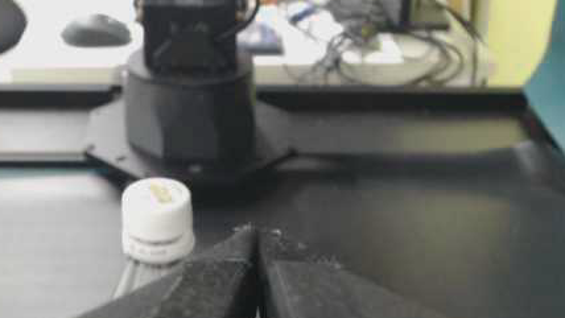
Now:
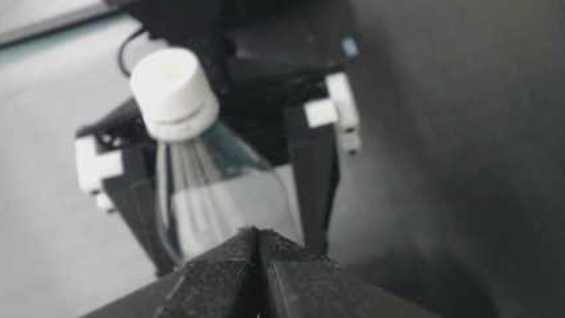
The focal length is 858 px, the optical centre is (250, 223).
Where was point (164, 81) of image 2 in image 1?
[152, 202]
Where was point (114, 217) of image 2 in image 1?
out of view
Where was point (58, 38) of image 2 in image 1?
[16, 173]
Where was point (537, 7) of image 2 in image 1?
[468, 261]
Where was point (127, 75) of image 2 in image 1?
[75, 221]
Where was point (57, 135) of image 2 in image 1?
out of view
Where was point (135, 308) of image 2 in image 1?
on the gripper
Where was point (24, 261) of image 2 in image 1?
out of view
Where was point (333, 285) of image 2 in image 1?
on the gripper
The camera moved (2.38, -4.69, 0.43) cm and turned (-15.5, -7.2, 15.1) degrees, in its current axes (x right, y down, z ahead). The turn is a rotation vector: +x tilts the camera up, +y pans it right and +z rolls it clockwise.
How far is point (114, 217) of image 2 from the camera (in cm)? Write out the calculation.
Same point in image 1: out of view, so can't triangulate
Estimated depth ≈ 61.6 cm
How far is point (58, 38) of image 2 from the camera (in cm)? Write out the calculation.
Same point in image 1: (16, 173)
Lens distortion: small
With the camera's turn undone = (16, 173) rotated by (15.5, 7.2, -15.1) degrees = (84, -11)
Shift in y = -11 - 38 = -49 px
Pixels from centre = -11 - 223 = -234 px
Depth = (focal length · move down - pixels from centre · move ahead) / shift = (858 · (-4.69) - (-234) · 0.43) / (-49) = (-4024.02 - (-100.62)) / (-49) = -3923.4 / (-49) = 80.1 cm
